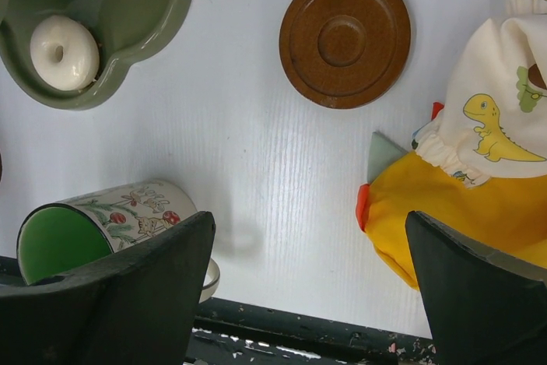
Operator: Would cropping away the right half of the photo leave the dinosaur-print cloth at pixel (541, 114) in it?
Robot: no
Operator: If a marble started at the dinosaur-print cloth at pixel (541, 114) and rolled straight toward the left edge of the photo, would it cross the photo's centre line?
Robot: yes
